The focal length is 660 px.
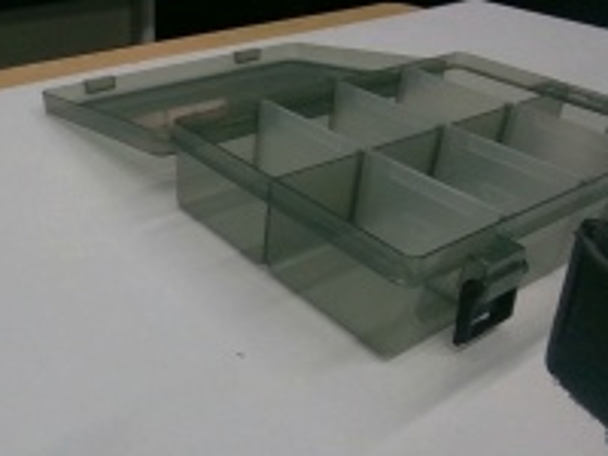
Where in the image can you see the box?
(430, 177)

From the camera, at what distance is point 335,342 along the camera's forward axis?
23.2 cm

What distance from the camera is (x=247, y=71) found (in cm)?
45.6

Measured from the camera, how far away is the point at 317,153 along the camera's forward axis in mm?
286

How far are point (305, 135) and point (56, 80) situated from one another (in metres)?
0.237

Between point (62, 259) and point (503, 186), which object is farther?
point (503, 186)

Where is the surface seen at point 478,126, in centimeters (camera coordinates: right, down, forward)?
(7.5, -4.5, 31.5)

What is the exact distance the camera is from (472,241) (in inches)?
8.59

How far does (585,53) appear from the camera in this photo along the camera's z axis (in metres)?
0.598

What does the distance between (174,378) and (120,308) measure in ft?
0.136

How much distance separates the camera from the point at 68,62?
50.4 centimetres

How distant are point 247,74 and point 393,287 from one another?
0.270 meters

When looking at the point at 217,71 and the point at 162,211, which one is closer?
the point at 162,211

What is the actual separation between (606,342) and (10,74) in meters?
0.471

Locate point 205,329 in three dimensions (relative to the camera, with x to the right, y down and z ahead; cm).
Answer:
(-3.5, 3.6, 22.7)

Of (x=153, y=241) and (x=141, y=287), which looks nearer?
(x=141, y=287)

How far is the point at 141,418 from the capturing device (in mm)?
188

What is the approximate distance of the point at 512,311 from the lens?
24.4cm
